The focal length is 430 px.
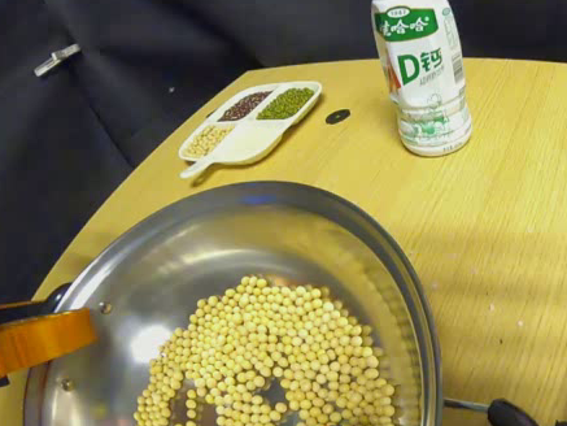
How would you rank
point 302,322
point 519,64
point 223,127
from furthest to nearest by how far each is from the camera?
point 223,127 > point 519,64 > point 302,322

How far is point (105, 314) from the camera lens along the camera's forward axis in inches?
11.37

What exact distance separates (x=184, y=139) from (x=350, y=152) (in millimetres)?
300

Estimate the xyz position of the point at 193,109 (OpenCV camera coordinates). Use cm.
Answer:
(-21.1, -25.1, 88.2)

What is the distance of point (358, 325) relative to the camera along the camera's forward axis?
0.226 m

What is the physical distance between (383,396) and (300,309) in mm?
85

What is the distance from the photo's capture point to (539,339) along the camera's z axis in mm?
189

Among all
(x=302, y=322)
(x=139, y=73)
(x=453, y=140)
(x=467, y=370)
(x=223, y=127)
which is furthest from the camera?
(x=139, y=73)

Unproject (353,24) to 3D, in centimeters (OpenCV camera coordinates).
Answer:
(8.6, -35.4, 62.3)

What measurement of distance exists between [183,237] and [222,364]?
0.102 m

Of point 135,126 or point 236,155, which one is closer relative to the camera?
point 236,155

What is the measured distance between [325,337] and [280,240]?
0.247ft

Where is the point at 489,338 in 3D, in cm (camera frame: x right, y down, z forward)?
(11.4, 8.2, 20.5)

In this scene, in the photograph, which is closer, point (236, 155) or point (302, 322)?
point (302, 322)

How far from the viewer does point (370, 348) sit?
0.213m

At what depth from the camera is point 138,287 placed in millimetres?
299

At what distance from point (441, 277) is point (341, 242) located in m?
0.078

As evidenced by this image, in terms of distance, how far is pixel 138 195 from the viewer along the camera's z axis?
54.7 centimetres

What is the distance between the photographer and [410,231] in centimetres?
29.2

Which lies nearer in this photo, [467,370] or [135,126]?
[467,370]

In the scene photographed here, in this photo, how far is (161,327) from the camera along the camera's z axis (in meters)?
0.297

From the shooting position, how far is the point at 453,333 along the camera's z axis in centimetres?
21.9
